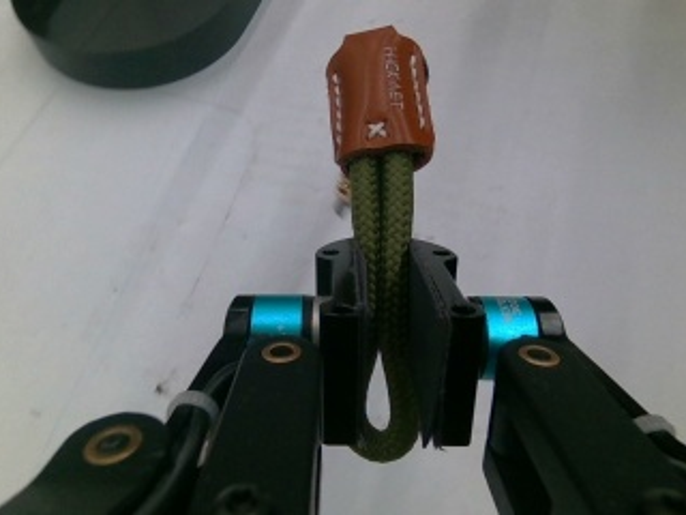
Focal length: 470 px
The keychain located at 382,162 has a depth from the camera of 94 mm.
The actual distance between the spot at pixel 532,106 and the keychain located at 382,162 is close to 237 mm.
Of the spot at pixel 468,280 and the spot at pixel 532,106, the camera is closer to the spot at pixel 468,280.
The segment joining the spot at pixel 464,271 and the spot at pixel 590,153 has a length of 113 mm.
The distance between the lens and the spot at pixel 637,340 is 226 mm.
